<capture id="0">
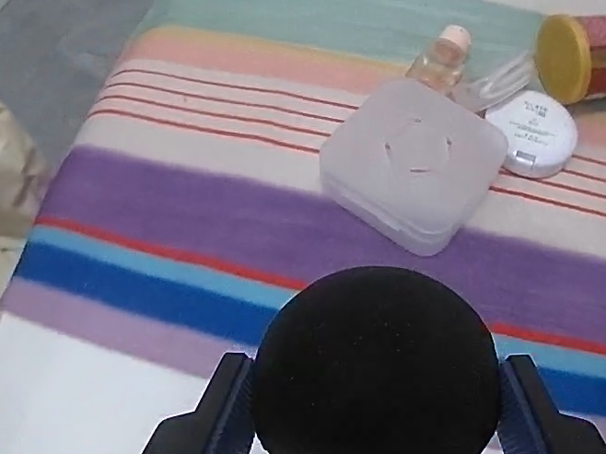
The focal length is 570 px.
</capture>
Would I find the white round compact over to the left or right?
Right

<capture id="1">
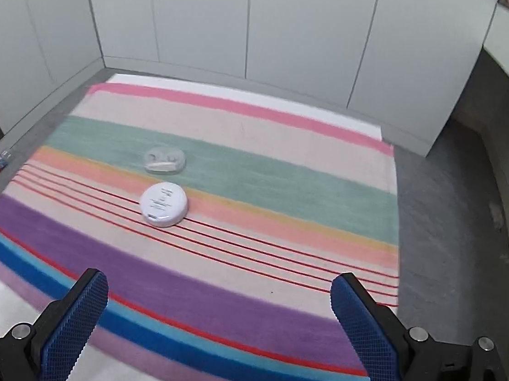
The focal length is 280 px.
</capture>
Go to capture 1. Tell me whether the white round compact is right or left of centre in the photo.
Left

